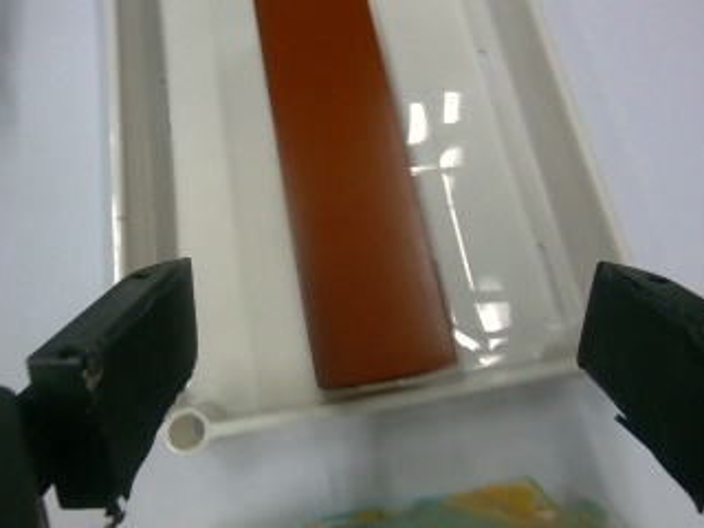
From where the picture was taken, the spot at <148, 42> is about 244 mm away.
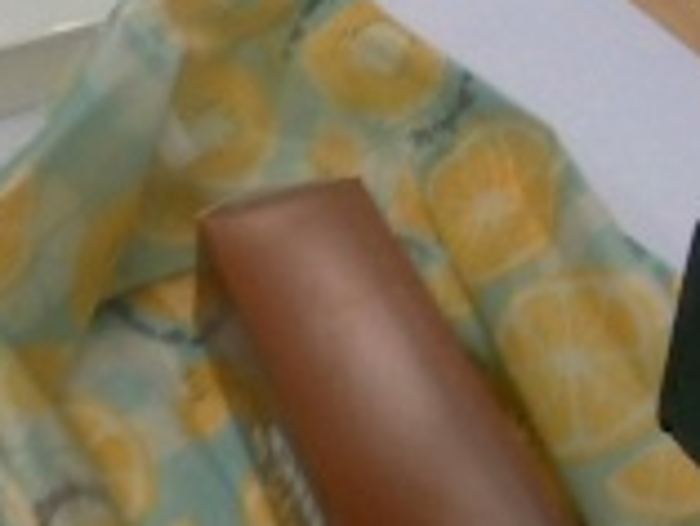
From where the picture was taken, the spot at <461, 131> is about 303 mm away.
